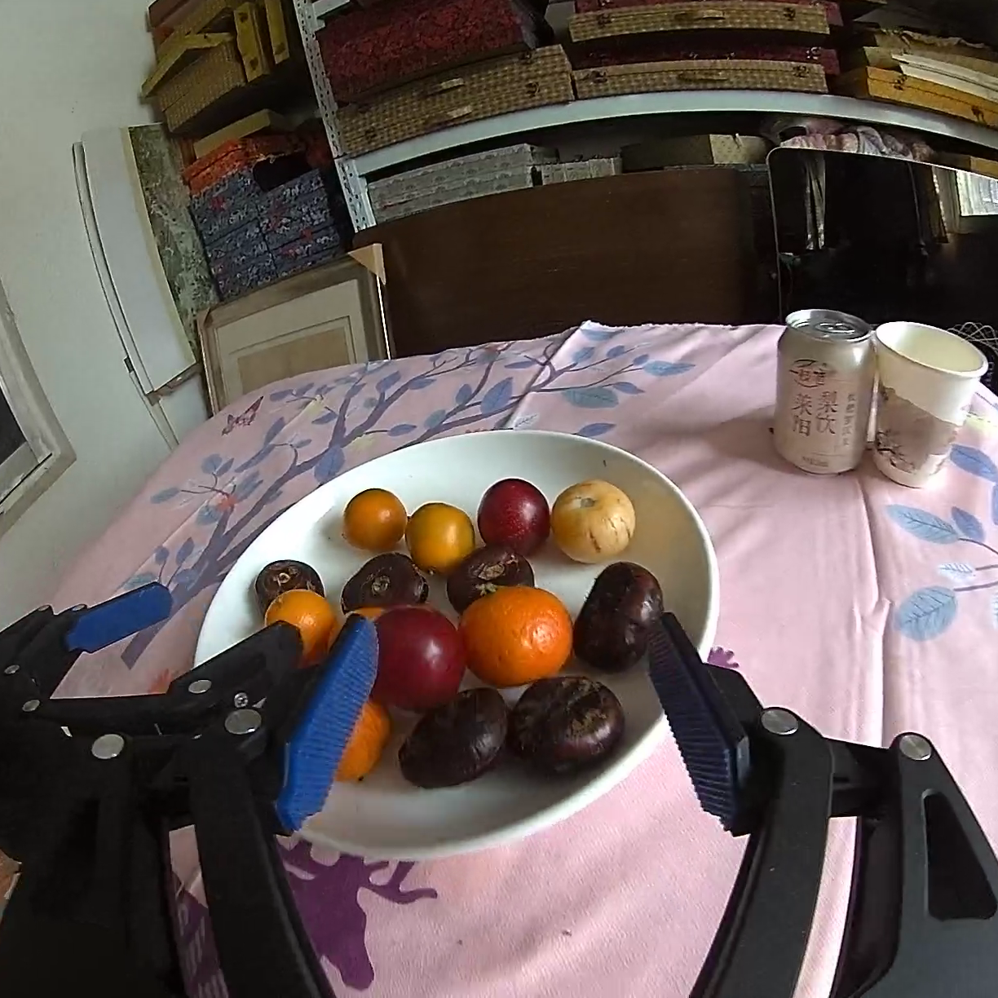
(1) If a tool must reach the paper cup at (920, 416) from the side facing the pale round fruit at (593, 522), is that right or left, from the camera's view?
Solution: left
(2) Which side of the smooth dark-red plum at (420, 658), left or right in the camera view, faces away from the metal can at (823, 391)?
Solution: left
(3) Does nudging the paper cup at (920, 416) toward the left edge of the picture mean closing in on the smooth dark-red plum at (420, 658) sideways?
Solution: yes
(4) Which side of the metal can at (823, 391), left or right from the camera's view, is farther from the pale round fruit at (593, 522) for a hand to reach in?
Solution: right
